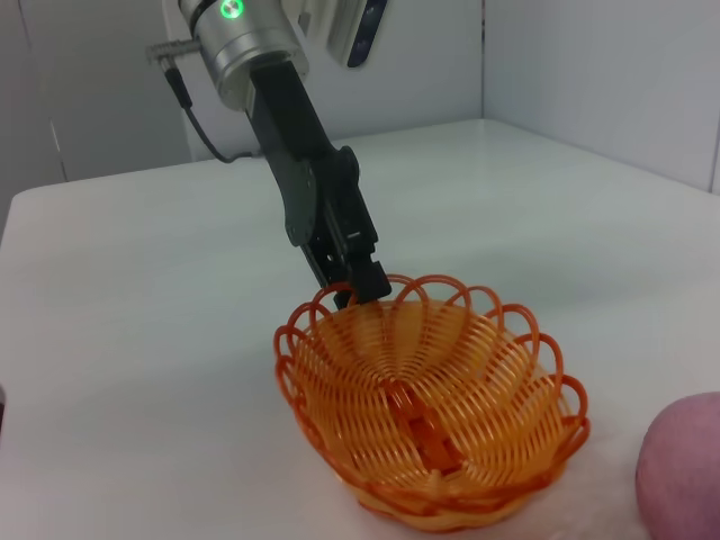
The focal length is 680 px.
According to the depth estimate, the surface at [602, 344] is 15.5 inches from the camera.
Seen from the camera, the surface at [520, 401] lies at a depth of 12.3 inches.
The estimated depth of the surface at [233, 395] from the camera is 14.6 inches.
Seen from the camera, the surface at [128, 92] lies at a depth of 42.9 inches.
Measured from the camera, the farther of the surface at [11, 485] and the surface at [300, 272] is the surface at [300, 272].
